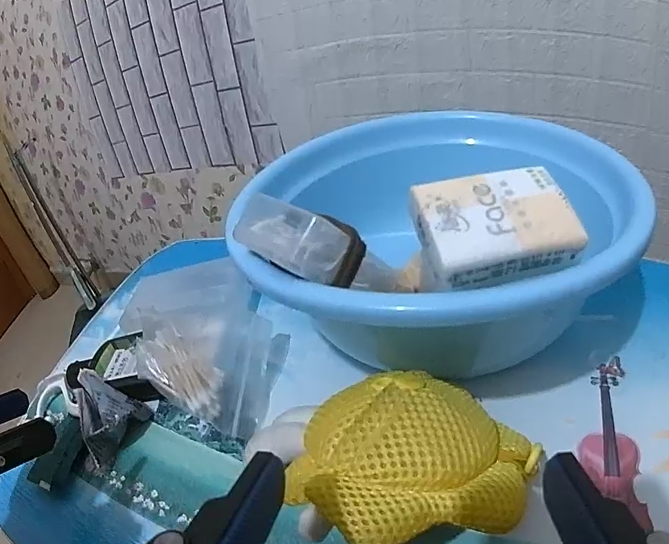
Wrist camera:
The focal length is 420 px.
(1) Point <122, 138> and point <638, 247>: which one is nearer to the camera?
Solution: point <638, 247>
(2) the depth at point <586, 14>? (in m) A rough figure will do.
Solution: 0.46
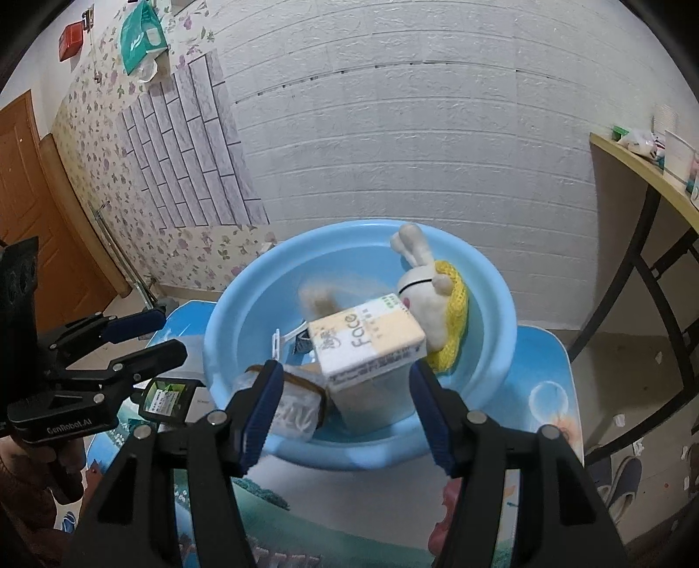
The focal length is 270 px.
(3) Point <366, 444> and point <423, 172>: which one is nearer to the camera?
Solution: point <366, 444>
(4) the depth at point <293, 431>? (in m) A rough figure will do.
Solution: 0.13
